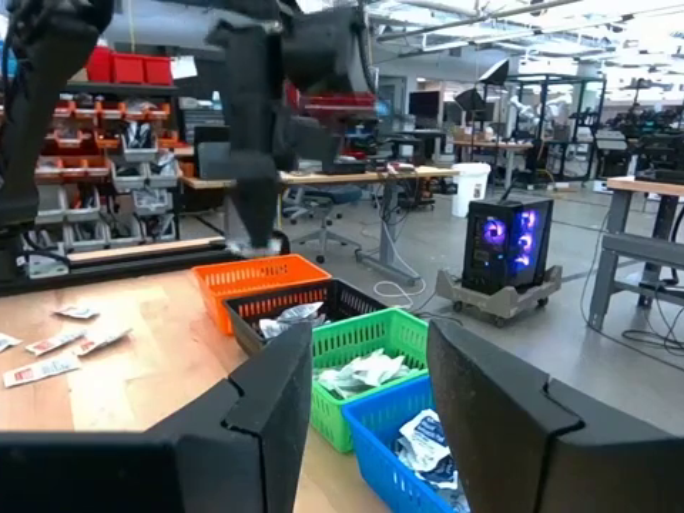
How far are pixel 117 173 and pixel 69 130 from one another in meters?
0.250

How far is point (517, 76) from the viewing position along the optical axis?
4.883 metres

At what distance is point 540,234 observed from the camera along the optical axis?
2.450 meters

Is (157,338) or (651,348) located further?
(651,348)

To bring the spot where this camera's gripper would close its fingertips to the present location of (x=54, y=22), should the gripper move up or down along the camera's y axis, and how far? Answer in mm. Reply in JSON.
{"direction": "up", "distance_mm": 265}

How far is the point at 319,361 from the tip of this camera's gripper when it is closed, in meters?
0.340

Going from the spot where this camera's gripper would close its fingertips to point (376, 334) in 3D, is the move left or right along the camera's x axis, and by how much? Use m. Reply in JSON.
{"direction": "right", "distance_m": 0.029}

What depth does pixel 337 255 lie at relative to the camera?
3.255 metres

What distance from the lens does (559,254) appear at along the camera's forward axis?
11.097 ft

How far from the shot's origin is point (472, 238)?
2387 millimetres

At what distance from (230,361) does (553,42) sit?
548.1cm

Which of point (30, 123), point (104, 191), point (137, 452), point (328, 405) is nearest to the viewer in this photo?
point (137, 452)

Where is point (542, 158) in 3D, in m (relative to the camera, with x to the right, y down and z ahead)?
(2.064, -1.009, 4.848)

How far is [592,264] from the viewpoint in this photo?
10.423 feet

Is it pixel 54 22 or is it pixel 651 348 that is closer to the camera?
pixel 54 22

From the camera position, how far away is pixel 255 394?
6.8 cm

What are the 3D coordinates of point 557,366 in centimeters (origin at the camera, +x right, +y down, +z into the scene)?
(90.3, 46.4, 196.3)

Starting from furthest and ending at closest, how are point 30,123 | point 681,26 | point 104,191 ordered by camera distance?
point 681,26 > point 104,191 > point 30,123

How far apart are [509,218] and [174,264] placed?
1858 mm

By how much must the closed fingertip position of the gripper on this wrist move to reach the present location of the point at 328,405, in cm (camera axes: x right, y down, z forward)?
(-1.7, 9.2, 23.5)

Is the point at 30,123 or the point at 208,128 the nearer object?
the point at 30,123

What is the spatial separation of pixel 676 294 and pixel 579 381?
2.932 ft

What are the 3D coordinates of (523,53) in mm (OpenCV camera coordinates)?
(1910, -2141, 4929)

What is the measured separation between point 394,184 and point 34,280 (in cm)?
247.0

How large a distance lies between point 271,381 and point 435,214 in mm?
4505

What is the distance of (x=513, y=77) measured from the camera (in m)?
4.895

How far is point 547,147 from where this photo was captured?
486.4 cm
